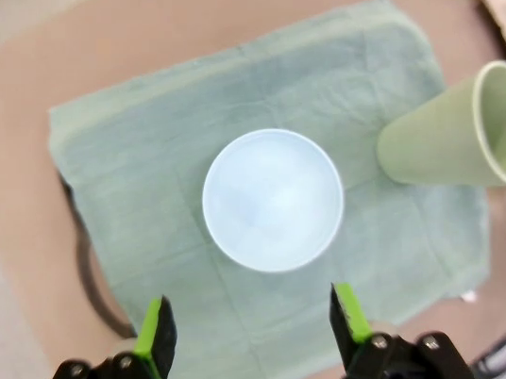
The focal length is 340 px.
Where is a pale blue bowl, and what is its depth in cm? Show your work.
Location: (272, 199)
Endpoints: (273, 128), (273, 272)
Span in the image = 272 - 128 = 144 px
True span ≈ 12.2 cm
Distance = focal length · true span / span in the image = 340 · 12.2 / 144 = 28.8 cm
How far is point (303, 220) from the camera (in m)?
0.30
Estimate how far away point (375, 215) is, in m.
0.34
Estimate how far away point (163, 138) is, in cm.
31.2
